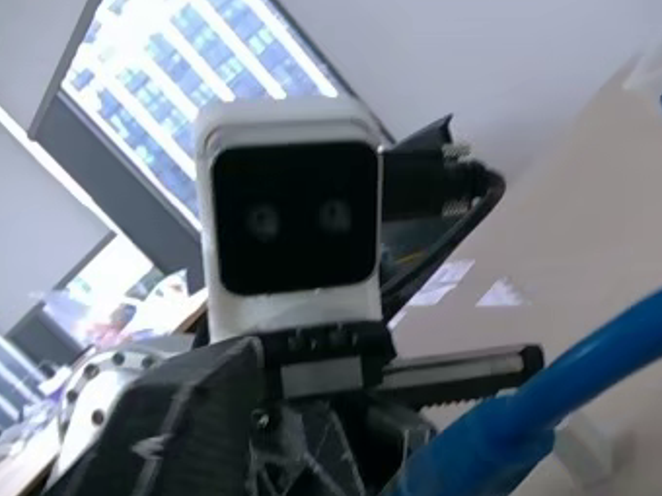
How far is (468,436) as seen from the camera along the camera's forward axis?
0.097 m

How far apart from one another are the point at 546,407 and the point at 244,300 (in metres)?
0.132

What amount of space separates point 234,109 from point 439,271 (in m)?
0.561

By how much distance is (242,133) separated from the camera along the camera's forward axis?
0.643 ft

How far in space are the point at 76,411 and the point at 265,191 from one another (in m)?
0.154

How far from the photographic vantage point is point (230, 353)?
0.095 meters

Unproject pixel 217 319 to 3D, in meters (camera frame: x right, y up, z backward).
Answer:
(-0.030, -0.020, -0.211)

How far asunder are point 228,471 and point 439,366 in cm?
12.2

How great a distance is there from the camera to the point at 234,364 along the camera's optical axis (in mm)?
92

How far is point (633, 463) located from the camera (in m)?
0.316

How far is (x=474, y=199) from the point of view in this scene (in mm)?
228

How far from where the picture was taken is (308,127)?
0.653ft

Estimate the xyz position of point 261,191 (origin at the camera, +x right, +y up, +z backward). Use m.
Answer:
(-0.017, 0.014, -0.200)

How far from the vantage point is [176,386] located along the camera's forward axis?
0.082 m

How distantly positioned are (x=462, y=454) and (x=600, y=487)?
0.256 metres

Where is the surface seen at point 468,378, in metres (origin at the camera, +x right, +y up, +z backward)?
(0.036, -0.034, -0.199)

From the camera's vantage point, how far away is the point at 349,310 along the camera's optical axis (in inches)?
8.26
